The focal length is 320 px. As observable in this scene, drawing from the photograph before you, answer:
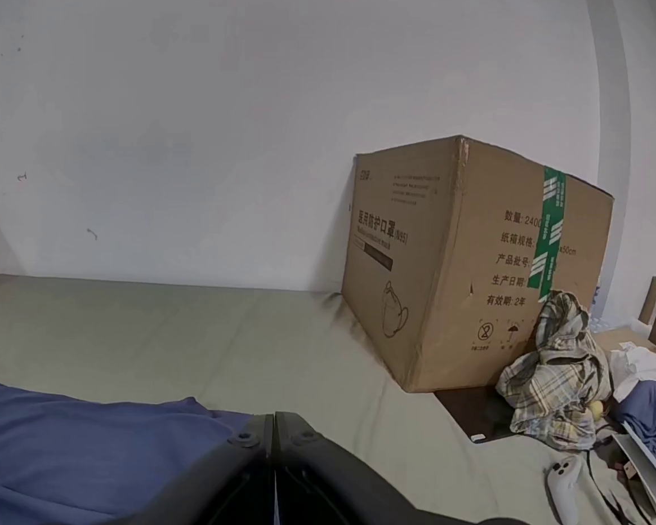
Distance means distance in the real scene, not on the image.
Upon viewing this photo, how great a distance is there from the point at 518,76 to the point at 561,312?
1.12 meters

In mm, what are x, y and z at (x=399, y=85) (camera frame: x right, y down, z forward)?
(276, -637, 1044)

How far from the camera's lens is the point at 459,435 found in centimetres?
49.3

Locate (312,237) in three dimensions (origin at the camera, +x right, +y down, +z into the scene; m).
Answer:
(-0.053, -0.089, 1.126)

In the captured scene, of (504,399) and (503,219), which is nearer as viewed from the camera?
(503,219)

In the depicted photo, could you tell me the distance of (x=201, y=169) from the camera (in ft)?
3.21

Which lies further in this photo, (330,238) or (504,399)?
(330,238)

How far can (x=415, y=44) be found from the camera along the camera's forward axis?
1.01m

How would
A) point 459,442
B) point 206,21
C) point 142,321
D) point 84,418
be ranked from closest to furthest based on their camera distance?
point 84,418, point 459,442, point 142,321, point 206,21

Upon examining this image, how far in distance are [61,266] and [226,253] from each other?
2.214 ft

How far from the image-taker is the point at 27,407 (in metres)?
0.33

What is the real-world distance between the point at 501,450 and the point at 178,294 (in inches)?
37.70

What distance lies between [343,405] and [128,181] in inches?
38.26

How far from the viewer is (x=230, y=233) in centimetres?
105.5

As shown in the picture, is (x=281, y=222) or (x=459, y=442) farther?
(x=281, y=222)

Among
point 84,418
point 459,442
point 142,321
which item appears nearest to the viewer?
point 84,418

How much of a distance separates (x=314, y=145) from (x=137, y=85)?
65.5 centimetres

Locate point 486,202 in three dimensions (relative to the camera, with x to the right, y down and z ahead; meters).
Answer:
(0.291, -0.110, 0.538)

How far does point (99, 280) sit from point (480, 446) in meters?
1.23

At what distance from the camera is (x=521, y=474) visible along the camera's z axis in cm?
39.5

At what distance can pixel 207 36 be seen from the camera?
2.824 ft

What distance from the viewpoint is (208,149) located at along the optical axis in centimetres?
96.8

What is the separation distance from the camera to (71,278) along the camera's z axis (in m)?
0.92
